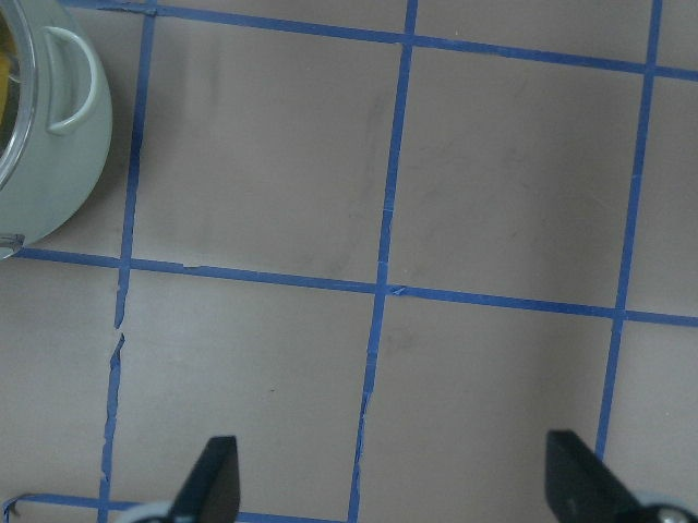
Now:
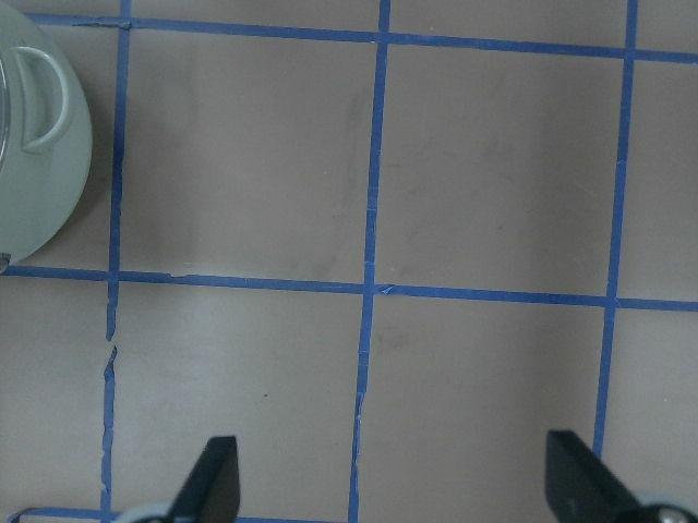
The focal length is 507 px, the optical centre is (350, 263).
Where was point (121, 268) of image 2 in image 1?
[133, 256]
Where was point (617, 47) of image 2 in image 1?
[638, 62]
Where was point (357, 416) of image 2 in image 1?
[362, 416]
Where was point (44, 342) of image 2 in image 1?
[50, 327]
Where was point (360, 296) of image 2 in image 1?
[372, 296]
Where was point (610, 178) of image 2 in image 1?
[624, 191]
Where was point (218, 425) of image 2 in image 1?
[222, 419]
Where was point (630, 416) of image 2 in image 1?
[633, 428]
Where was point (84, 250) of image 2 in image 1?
[97, 235]
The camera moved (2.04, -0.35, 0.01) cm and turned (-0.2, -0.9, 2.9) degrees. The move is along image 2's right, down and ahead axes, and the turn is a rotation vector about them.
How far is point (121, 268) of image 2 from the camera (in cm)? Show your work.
Match in image 1: (133, 256)
Lens distortion: small
Corrected for the turn = (133, 256) rotated by (0.2, 0.9, -2.9) degrees = (142, 265)
Shift in x = 142 − 121 = 21 px
Pixels from centre = 142 − 350 = -208 px
Depth = (focal length × move right − pixels from centre × move ahead) ÷ shift = (507 × 2.04 − (-208) × 0.01) ÷ 21 = (1034.28 − (-2.08)) ÷ 21 = 1036.36 ÷ 21 = 49.4 cm
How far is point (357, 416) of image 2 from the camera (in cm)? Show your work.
Match in image 1: (362, 416)
Lens distortion: small
Corrected for the turn = (362, 416) rotated by (0.2, 0.9, -2.9) degrees = (378, 413)
Shift in x = 378 − 357 = 21 px
Pixels from centre = 378 − 350 = 28 px
Depth = (focal length × move right − pixels from centre × move ahead) ÷ shift = (507 × 2.04 − 28 × 0.01) ÷ 21 = (1034.28 − 0.28) ÷ 21 = 1034 ÷ 21 = 49.2 cm
